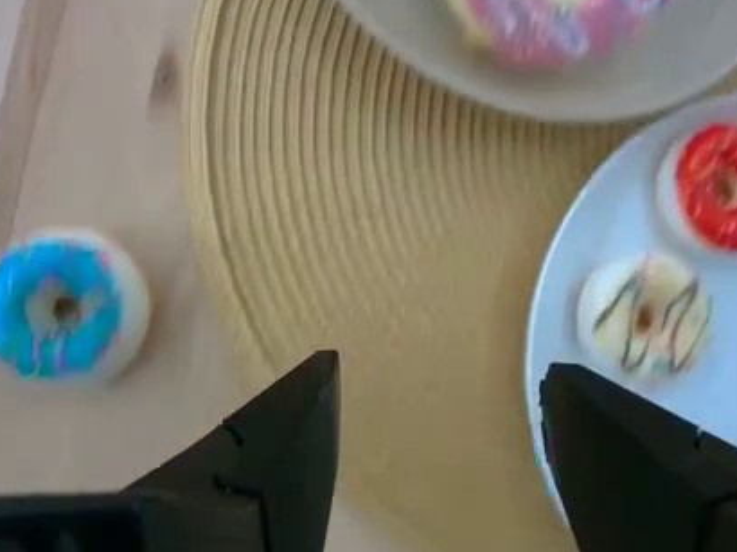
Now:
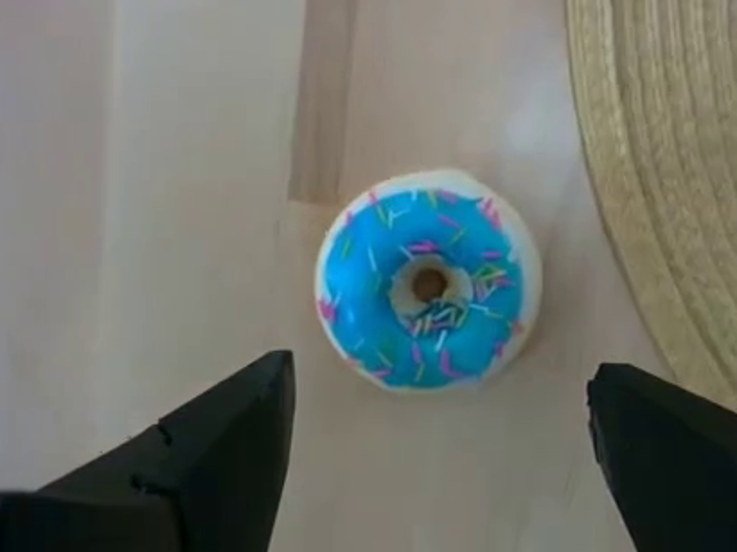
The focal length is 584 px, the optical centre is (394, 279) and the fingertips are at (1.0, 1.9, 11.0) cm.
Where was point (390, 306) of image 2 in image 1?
[26, 320]
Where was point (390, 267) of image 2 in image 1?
[25, 293]
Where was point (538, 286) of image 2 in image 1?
[145, 314]
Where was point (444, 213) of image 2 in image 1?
[70, 258]
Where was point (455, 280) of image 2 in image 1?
[76, 304]
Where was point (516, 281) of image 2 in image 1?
[115, 307]
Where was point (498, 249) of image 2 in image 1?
[104, 285]
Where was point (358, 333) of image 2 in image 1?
[2, 337]
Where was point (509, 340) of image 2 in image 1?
[110, 346]
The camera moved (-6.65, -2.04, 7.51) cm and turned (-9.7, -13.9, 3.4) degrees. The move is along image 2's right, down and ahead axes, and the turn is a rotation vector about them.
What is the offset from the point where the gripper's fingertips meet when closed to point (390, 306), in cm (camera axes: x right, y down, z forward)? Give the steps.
In image 1: (26, 320)
Lens distortion: small
With the camera's turn undone = (26, 320) rotated by (9.7, 13.9, -3.4) degrees = (201, 237)
Disparity in x = 201 - 390 = -189 px
Pixels from centre = 201 - 394 = -193 px
Depth = (focal length * move right - pixels from centre * move ahead) / disparity = (584 * (-6.65) - (-193) * 7.51) / (-189) = (-3883.6 - (-1449.43)) / (-189) = -2434.17 / (-189) = 12.9 cm
Right of the camera = (x - centre x) * depth / focal length = (390 - 394) * 12.9 / 584 = -0.1 cm
Down from the camera = (y - centre y) * depth / focal length = (306 - 279) * 12.9 / 584 = 0.6 cm
Offset = (right, down, depth) - fingertips = (-0.1, 0.6, 12.9) - (1.0, 1.9, 11.0) = (-1.1, -1.3, 1.9) cm
Is that point where the fingertips would close? no
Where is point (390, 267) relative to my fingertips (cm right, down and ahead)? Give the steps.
In image 1: (25, 293)
Lens distortion: small
With the camera's turn undone = (25, 293) rotated by (9.7, 13.9, -3.4) degrees = (197, 213)
Disparity in x = 197 - 390 = -193 px
Pixels from centre = 197 - 394 = -197 px
Depth = (focal length * move right - pixels from centre * move ahead) / disparity = (584 * (-6.65) - (-197) * 7.51) / (-193) = (-3883.6 - (-1479.47)) / (-193) = -2404.13 / (-193) = 12.5 cm
Right of the camera = (x - centre x) * depth / focal length = (390 - 394) * 12.5 / 584 = -0.1 cm
Down from the camera = (y - centre y) * depth / focal length = (267 - 279) * 12.5 / 584 = -0.3 cm
Offset = (right, down, depth) - fingertips = (-0.1, -0.3, 12.5) - (1.0, 1.9, 11.0) = (-1.1, -2.2, 1.5) cm
Is that point where the fingertips would close? no
